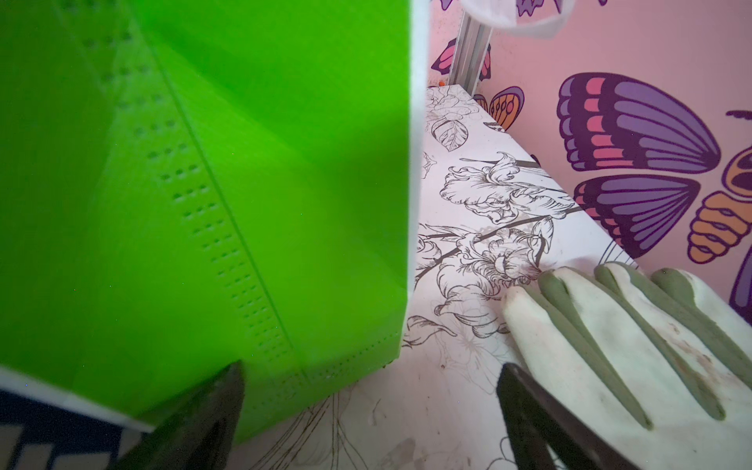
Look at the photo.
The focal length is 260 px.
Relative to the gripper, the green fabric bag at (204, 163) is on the left.
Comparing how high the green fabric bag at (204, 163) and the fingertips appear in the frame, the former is higher.
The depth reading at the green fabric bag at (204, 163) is 2 in.
